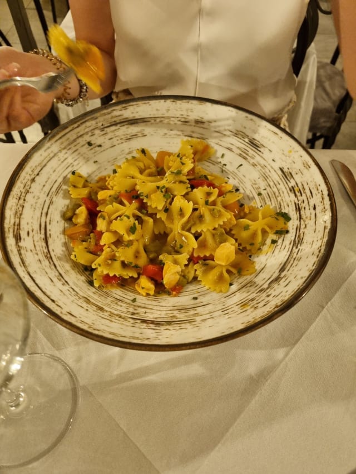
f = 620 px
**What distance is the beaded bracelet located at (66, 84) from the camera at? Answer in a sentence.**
The depth of the beaded bracelet located at (66, 84) is 53.8 centimetres.

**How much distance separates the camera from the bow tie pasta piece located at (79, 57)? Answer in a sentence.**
In this image, the depth of the bow tie pasta piece located at (79, 57) is roughly 48.1 centimetres.

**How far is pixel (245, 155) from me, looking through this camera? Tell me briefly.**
From the lens, pixel (245, 155) is about 49.5 centimetres away.

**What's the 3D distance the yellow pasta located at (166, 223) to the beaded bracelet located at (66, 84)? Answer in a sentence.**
A string stretched from the yellow pasta located at (166, 223) to the beaded bracelet located at (66, 84) would measure 16.5 centimetres.

